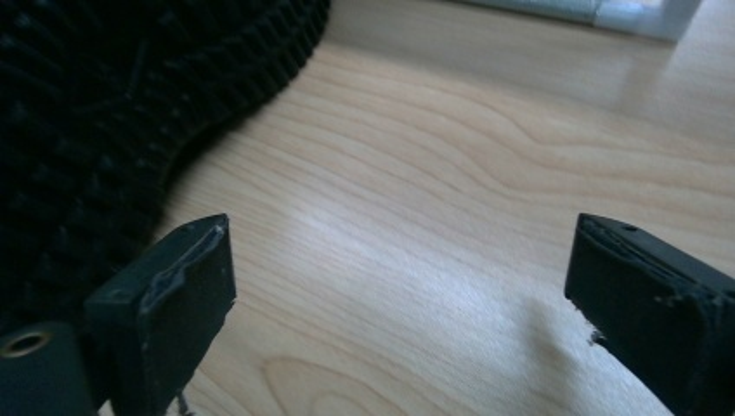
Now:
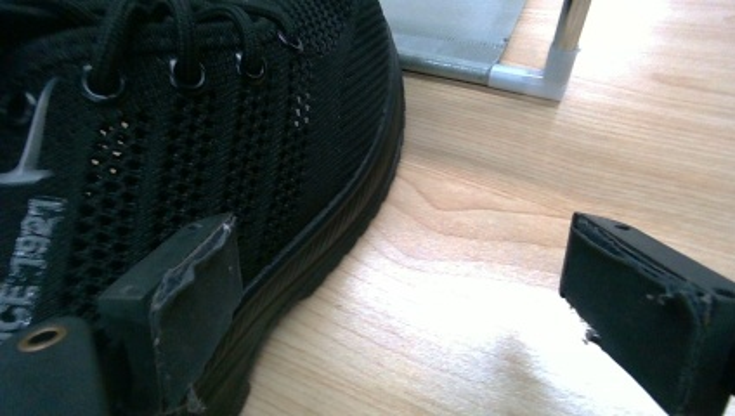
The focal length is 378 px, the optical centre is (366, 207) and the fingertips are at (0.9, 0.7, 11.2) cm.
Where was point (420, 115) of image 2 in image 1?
[515, 52]
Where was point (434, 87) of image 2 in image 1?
[531, 26]
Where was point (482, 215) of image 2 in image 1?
[589, 152]
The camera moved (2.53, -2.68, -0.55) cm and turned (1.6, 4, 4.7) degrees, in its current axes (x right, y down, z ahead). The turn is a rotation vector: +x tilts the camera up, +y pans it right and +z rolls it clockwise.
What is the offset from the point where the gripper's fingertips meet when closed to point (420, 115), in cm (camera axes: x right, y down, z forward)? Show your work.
Same point in image 1: (515, 52)
Lens distortion: small
Without the rotation = (515, 52) rotated by (-1.6, -4, -4.7) degrees = (472, 57)
Shift in y = 57 - 115 = -58 px
Pixels from centre = 57 - 207 = -150 px
Depth = (focal length * move down - pixels from centre * move ahead) / shift = (378 * (-2.68) - (-150) * (-0.55)) / (-58) = (-1013.04 - 82.5) / (-58) = -1095.54 / (-58) = 18.9 cm
Right of the camera = (x - centre x) * depth / focal length = (420 - 366) * 18.9 / 378 = 2.7 cm
Down from the camera = (y - centre y) * depth / focal length = (115 - 207) * 18.9 / 378 = -4.6 cm
From the fingertips = (right, down, depth) - fingertips = (2.7, -4.6, 18.9) - (0.9, 0.7, 11.2) = (1.8, -5.3, 7.7) cm
Between the fingers? no
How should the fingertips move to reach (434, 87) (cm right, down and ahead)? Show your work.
Same point in image 1: (531, 26)
Lens distortion: small
Without the rotation = (531, 26) rotated by (-1.6, -4, -4.7) degrees = (484, 32)
Shift in y = 32 - 87 = -55 px
Pixels from centre = 32 - 207 = -175 px
Depth = (focal length * move down - pixels from centre * move ahead) / shift = (378 * (-2.68) - (-175) * (-0.55)) / (-55) = (-1013.04 - 96.25) / (-55) = -1109.29 / (-55) = 20.2 cm
Right of the camera = (x - centre x) * depth / focal length = (434 - 366) * 20.2 / 378 = 3.6 cm
Down from the camera = (y - centre y) * depth / focal length = (87 - 207) * 20.2 / 378 = -6.4 cm
From the fingertips = (right, down, depth) - fingertips = (3.6, -6.4, 20.2) - (0.9, 0.7, 11.2) = (2.7, -7.1, 9.0) cm
Between the fingers? no
